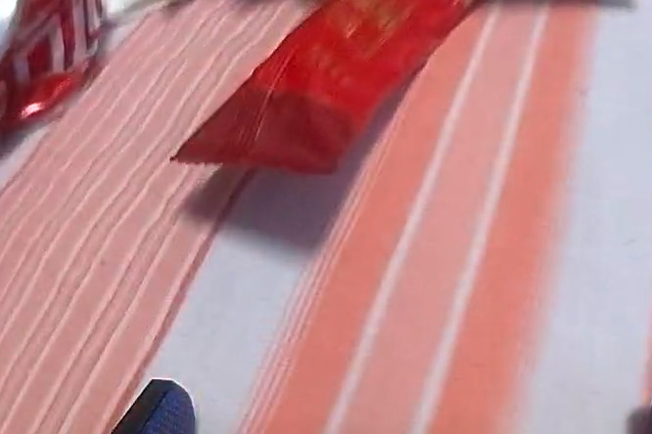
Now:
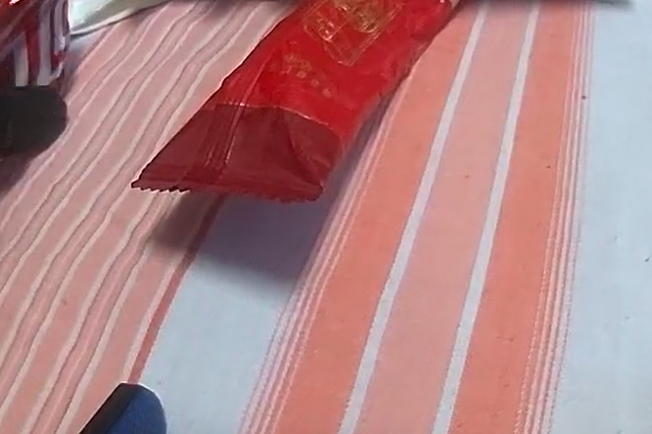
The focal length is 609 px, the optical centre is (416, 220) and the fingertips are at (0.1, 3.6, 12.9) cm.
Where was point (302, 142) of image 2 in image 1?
[322, 124]
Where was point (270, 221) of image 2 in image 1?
[291, 192]
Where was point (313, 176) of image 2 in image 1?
[330, 154]
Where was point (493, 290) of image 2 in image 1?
[488, 265]
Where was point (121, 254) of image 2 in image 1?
[157, 221]
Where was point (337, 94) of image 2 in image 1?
[354, 83]
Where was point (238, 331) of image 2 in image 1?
[258, 292]
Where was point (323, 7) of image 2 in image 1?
[345, 4]
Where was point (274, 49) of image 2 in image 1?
[300, 42]
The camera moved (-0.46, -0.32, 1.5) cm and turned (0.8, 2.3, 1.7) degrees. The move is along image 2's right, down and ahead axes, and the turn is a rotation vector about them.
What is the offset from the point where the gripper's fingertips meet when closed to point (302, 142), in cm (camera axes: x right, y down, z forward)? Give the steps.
Match in image 1: (322, 124)
Lens distortion: small
Corrected for the turn = (322, 124) rotated by (-0.8, -2.3, -1.7) degrees = (294, 135)
Shift in x = 294 - 302 = -8 px, too small to triangulate
Depth by eye: about 11.2 cm
Right of the camera = (x - centre x) * depth / focal length = (302 - 416) * 11.2 / 609 = -2.1 cm
Down from the camera = (y - centre y) * depth / focal length = (142 - 220) * 11.2 / 609 = -1.4 cm
From the fingertips = (right, down, depth) - fingertips = (-2.1, -1.4, 11.2) - (0.1, 3.6, 12.9) = (-2.2, -5.0, -1.7) cm
Between the fingers? no
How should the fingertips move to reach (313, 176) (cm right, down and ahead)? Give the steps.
Match in image 1: (330, 154)
Lens distortion: small
Corrected for the turn = (330, 154) rotated by (-0.8, -2.3, -1.7) degrees = (303, 165)
Shift in y = 165 - 176 = -11 px
Pixels from centre = 165 - 220 = -55 px
Depth = (focal length * move down - pixels from centre * move ahead) / shift = (609 * (-0.32) - (-55) * 1.5) / (-11) = (-194.88 - (-82.5)) / (-11) = -112.38 / (-11) = 10.2 cm
Right of the camera = (x - centre x) * depth / focal length = (313 - 416) * 10.2 / 609 = -1.7 cm
Down from the camera = (y - centre y) * depth / focal length = (176 - 220) * 10.2 / 609 = -0.7 cm
From the fingertips = (right, down, depth) - fingertips = (-1.7, -0.7, 10.2) - (0.1, 3.6, 12.9) = (-1.8, -4.3, -2.7) cm
Between the fingers? no
